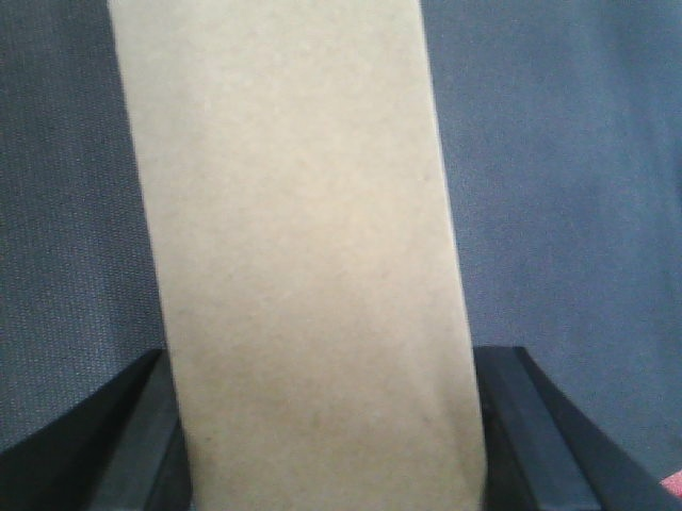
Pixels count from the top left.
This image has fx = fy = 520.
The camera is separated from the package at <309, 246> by 8.1 cm.
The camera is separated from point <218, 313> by 8.1 cm.
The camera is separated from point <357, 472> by 7.9 cm.
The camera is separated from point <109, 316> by 26.7 cm.
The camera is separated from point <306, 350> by 7.9 cm.
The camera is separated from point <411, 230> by 8.3 cm.
